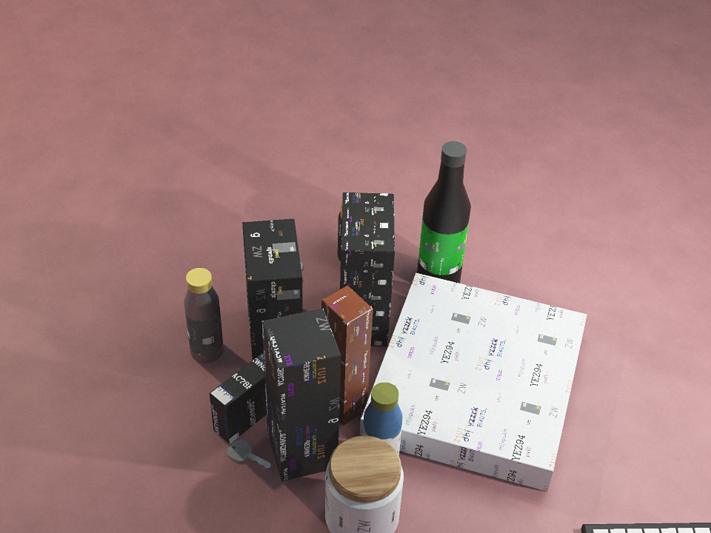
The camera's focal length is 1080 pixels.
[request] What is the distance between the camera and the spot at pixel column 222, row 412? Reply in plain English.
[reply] The range from the camera to the spot at pixel column 222, row 412 is 1.2 metres.
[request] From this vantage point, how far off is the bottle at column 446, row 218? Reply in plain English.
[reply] The estimated depth of the bottle at column 446, row 218 from the camera is 1.4 metres.
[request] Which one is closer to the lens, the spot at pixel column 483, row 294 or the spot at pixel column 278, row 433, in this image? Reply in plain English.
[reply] Between the spot at pixel column 278, row 433 and the spot at pixel column 483, row 294, the nearer to the camera turns out to be the spot at pixel column 278, row 433.
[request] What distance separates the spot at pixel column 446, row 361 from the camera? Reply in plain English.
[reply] The range from the camera to the spot at pixel column 446, row 361 is 1.3 metres.
